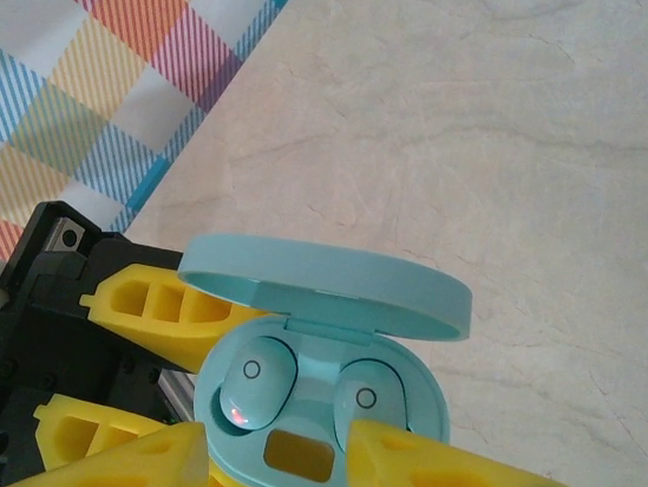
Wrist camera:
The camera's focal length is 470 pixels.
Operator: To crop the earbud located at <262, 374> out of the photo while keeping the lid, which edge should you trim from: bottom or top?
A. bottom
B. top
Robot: A. bottom
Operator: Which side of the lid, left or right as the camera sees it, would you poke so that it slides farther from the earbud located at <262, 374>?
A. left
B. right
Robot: A. left
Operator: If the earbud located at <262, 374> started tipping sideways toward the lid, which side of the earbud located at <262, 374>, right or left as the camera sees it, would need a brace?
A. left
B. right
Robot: B. right
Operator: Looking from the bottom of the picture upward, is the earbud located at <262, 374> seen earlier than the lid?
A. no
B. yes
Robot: B. yes
